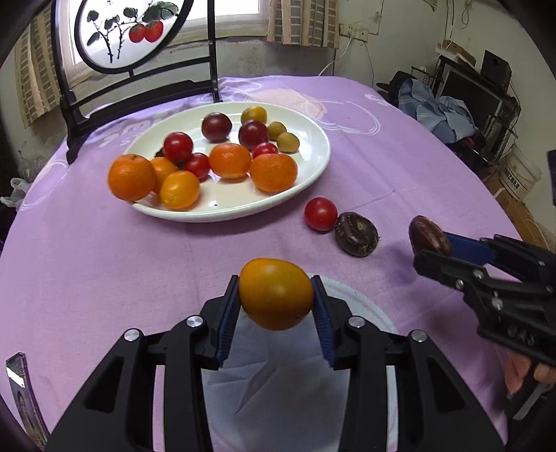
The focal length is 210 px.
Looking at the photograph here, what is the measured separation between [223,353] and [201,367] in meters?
0.011

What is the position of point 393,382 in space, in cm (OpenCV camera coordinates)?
(8.8, 11.4, 10.9)

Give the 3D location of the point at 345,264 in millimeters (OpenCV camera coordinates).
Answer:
(60, 29, 172)

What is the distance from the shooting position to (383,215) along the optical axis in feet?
0.684

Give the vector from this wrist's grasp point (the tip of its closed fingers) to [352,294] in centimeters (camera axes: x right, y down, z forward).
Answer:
(6.2, 1.7, 2.5)

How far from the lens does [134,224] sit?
0.611 feet

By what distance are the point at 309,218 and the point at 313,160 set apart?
0.083m

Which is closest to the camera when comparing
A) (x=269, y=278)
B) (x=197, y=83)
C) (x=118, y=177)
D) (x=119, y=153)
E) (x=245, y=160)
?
(x=269, y=278)

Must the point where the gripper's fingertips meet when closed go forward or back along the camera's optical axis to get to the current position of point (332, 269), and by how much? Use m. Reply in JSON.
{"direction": "forward", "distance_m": 0.038}

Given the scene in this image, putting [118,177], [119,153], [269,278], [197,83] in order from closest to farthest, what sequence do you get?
[269,278]
[118,177]
[119,153]
[197,83]

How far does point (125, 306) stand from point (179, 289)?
0.054 meters

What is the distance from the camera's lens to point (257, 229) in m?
0.189

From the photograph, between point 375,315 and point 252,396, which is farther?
point 375,315

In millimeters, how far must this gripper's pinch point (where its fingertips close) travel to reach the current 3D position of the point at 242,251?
54

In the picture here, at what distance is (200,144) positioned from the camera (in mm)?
265

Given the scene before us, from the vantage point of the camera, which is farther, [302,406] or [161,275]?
[161,275]

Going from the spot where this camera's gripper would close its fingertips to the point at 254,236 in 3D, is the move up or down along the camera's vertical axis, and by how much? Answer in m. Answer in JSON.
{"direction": "up", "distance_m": 0.029}

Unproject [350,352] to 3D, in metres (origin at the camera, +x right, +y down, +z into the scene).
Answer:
(0.028, 0.045, 0.065)

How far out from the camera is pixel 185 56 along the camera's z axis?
67.5 cm

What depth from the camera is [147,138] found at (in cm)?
24.4

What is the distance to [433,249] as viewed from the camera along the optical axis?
0.113 meters

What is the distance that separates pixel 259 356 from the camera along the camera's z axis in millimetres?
126

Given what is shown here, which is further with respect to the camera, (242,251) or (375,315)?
(242,251)

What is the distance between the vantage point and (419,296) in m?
0.152

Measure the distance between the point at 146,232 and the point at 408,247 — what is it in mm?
259

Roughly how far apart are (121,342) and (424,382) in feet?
0.349

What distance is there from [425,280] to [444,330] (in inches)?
2.10
